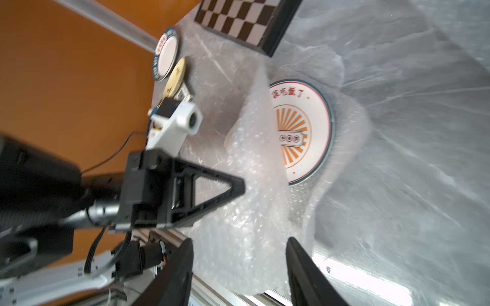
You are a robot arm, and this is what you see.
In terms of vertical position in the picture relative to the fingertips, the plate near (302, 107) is further up.
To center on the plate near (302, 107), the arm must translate right.
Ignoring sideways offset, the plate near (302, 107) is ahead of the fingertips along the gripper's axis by 24.6 centimetres.
